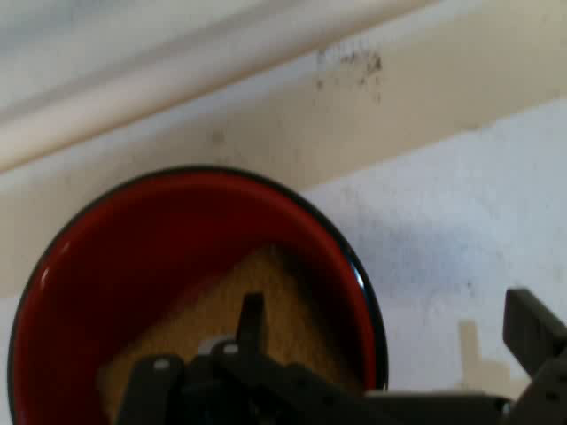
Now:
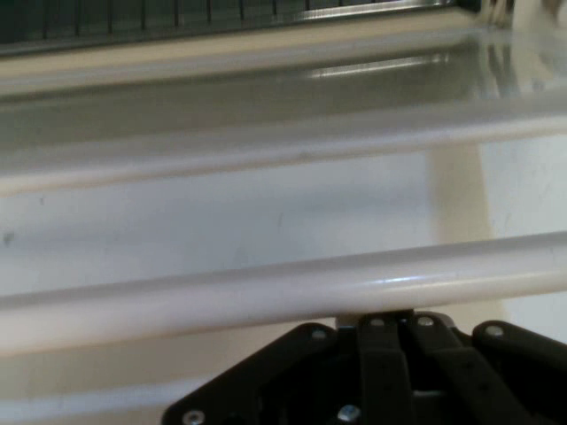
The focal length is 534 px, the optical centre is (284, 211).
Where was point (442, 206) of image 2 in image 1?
out of view
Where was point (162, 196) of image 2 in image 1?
out of view
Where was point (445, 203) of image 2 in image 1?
out of view
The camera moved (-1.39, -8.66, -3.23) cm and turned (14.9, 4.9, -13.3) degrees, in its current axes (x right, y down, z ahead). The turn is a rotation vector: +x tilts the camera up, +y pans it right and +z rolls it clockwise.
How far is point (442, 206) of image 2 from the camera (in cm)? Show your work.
Match in image 1: out of view, so can't triangulate
Estimated depth ≈ 35.6 cm
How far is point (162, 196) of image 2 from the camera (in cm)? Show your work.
Match in image 1: out of view, so can't triangulate
Estimated depth ≈ 37.1 cm
